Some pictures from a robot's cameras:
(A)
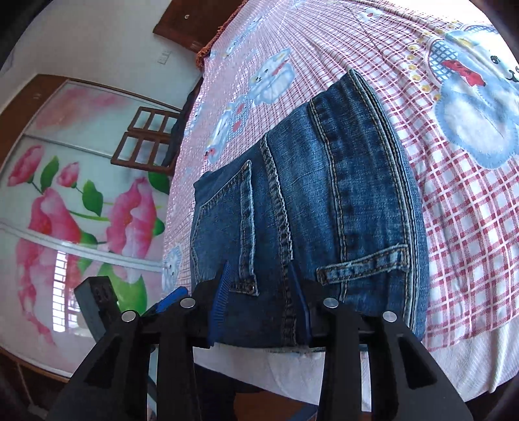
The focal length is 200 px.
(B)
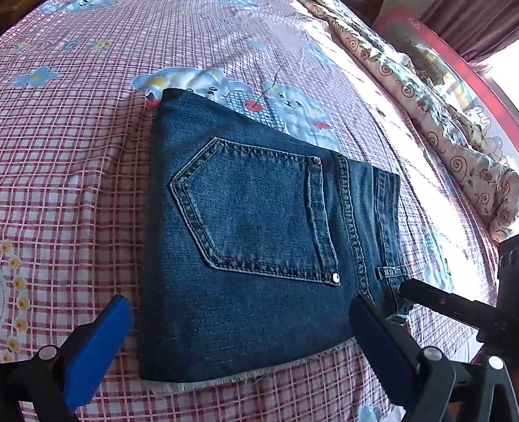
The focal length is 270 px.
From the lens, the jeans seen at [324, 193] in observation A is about 0.12m away.
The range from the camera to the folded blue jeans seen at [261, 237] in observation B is 0.19m.
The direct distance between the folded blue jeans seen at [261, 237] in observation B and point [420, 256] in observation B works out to 0.29m.
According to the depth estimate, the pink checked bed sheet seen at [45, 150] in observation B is 0.17m from the camera.
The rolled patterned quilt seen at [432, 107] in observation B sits 0.66m from the camera.
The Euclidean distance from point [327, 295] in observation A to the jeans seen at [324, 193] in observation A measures 0.06m.
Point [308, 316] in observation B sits 0.18m from the camera.
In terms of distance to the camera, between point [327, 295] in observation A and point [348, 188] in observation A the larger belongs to point [348, 188] in observation A.
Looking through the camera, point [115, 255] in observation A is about 1.09m away.
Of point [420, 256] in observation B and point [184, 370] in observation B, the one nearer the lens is point [184, 370] in observation B.
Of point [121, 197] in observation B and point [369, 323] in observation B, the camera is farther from point [121, 197] in observation B.
